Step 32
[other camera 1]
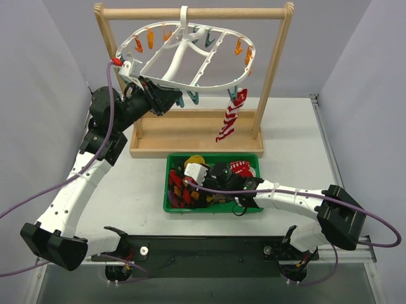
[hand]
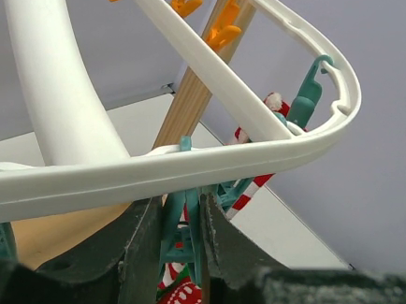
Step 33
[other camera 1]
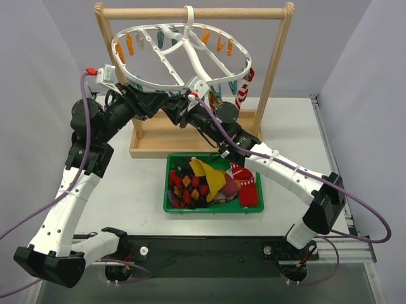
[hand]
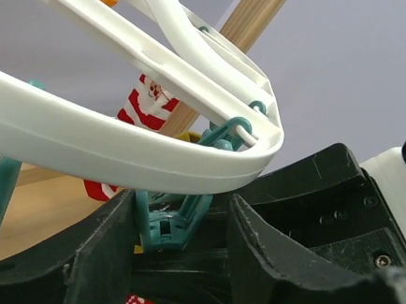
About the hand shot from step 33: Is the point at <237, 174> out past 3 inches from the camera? Yes.
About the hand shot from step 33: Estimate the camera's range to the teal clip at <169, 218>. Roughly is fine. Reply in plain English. The teal clip at <169, 218> lies at roughly 6 inches from the camera.
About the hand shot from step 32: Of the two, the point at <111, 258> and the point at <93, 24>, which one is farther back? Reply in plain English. Comparing the point at <93, 24> and the point at <111, 258>, the more distant object is the point at <93, 24>.
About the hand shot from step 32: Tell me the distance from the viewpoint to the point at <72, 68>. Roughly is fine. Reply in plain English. Measured from the camera, the point at <72, 68> is 6 inches away.
